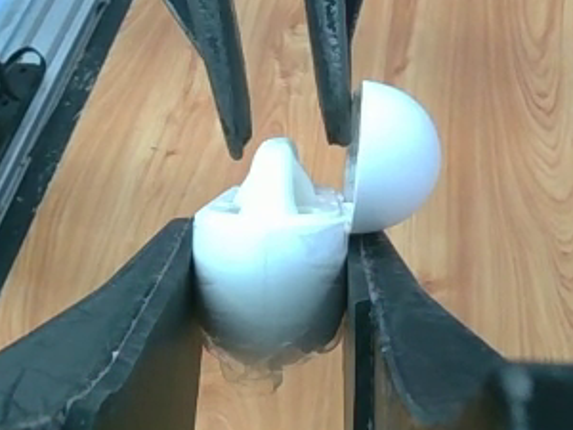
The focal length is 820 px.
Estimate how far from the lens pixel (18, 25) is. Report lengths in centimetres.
It's about 75.7 centimetres away.

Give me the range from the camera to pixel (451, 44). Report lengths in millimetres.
The depth is 678 millimetres.

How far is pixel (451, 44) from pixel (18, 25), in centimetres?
Roughly 40.0 centimetres in a straight line.

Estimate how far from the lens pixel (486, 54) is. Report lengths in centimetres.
Maybe 66.6 centimetres.

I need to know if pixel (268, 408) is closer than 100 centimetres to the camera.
yep

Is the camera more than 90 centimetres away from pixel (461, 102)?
nope

